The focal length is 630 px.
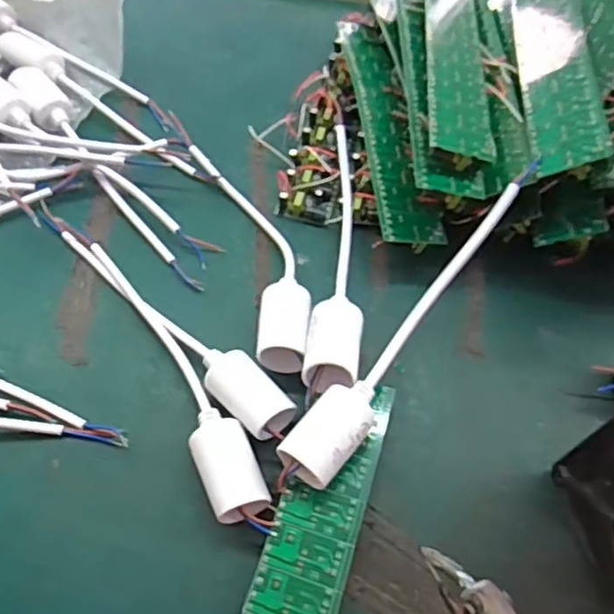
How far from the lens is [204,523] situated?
0.306 metres

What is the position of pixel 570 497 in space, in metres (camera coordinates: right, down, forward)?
(0.130, 0.094, 0.325)

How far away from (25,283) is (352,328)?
7.77 inches

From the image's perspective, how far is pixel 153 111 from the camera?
452 mm

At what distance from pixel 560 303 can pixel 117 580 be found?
30.4 cm

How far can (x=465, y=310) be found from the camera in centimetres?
38.0

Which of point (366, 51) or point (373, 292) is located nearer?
point (373, 292)

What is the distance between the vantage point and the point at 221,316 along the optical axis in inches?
14.10

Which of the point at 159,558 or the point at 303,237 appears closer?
the point at 159,558

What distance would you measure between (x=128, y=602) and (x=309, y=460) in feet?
0.352

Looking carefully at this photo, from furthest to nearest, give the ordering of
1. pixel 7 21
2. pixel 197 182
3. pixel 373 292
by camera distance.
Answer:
pixel 7 21, pixel 197 182, pixel 373 292

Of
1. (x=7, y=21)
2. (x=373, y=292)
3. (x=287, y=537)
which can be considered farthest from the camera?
(x=7, y=21)

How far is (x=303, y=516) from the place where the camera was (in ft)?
0.983

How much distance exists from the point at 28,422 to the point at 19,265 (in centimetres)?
10.5

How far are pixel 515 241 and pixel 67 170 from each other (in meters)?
0.292

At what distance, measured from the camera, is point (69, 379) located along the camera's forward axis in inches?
13.30

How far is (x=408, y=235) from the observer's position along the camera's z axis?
1.217 feet

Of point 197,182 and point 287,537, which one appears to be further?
point 197,182

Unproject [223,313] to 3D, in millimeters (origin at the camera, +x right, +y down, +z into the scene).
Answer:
(-48, 4, 360)

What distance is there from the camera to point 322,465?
0.290m

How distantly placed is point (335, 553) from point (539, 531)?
0.106m

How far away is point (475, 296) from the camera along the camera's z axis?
0.383 m

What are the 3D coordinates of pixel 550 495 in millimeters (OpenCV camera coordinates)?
(121, 94, 327)
